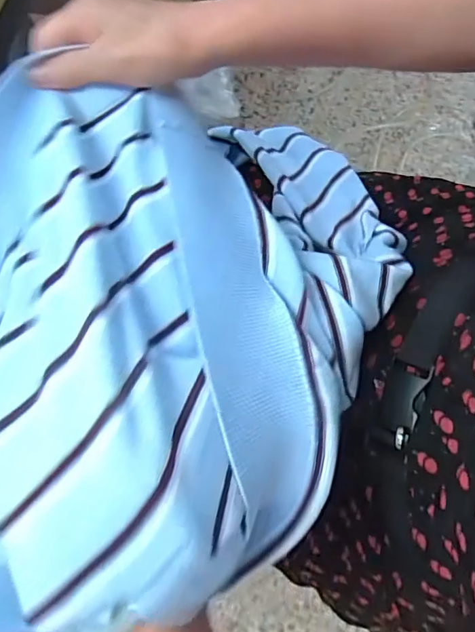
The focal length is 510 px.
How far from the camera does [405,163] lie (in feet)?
3.490

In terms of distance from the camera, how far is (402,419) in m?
0.313

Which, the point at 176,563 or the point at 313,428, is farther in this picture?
the point at 313,428

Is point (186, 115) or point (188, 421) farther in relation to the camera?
point (186, 115)

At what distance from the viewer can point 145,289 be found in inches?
10.26

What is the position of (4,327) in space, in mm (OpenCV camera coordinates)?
(-107, 1, 255)

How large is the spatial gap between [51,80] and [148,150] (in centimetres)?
8.0

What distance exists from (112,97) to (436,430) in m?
0.256

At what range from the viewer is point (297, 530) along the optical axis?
28.5 cm

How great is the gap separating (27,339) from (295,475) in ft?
0.482

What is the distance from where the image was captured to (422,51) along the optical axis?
0.274 m

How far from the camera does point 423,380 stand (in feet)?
1.015

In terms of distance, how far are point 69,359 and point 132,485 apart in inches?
2.25

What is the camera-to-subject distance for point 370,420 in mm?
332

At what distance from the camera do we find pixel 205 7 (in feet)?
0.845

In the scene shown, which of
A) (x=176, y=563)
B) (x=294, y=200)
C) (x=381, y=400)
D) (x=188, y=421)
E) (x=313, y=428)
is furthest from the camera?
(x=294, y=200)

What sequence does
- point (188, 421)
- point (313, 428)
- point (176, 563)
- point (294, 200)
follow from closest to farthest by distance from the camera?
point (176, 563), point (188, 421), point (313, 428), point (294, 200)

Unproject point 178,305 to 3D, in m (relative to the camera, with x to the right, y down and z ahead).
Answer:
(-0.029, -0.008, 0.262)

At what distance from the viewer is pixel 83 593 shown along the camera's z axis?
211mm

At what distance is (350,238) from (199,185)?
0.425 feet

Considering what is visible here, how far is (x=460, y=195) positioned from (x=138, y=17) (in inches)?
11.75

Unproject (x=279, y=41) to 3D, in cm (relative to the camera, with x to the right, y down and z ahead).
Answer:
(2.3, -15.6, 26.2)

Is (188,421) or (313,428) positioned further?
(313,428)
